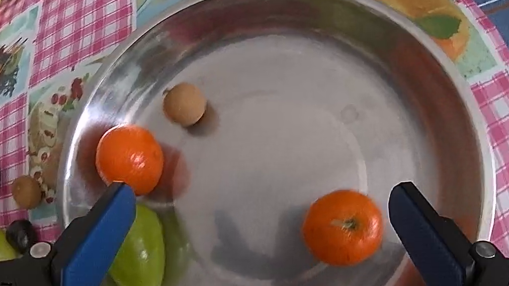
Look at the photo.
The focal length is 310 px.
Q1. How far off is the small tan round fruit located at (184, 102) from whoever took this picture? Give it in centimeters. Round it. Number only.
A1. 17

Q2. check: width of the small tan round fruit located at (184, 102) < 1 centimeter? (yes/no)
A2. no

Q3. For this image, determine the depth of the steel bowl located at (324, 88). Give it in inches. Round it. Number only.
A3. 7

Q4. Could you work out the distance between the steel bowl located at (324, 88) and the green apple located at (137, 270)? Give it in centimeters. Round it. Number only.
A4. 15

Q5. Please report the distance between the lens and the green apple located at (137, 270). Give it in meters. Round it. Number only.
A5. 0.13

